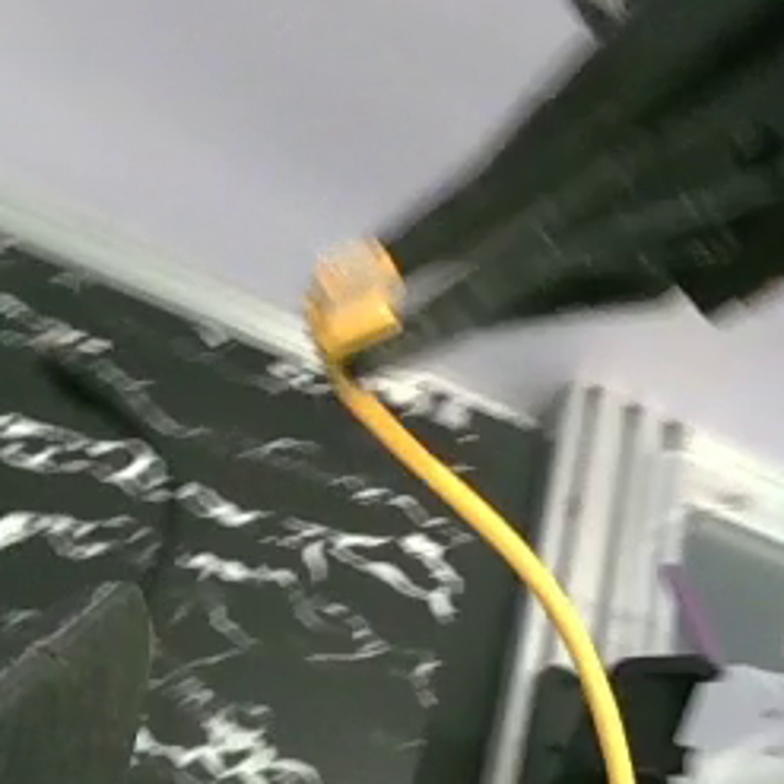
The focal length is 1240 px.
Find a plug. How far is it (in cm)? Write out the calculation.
Pixel: (353, 296)
Edges: (305, 324), (400, 273)
Span in pixels = sqrt((400 - 305)^2 + (324 - 273)^2) = 108 px
Physical span: about 1.9 cm
Depth = focal length * physical span / span in pixels = 1240 * 1.9 / 108 = 21.8 cm
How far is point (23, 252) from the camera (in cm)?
70.5
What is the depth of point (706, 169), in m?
0.201
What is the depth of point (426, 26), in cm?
63.3
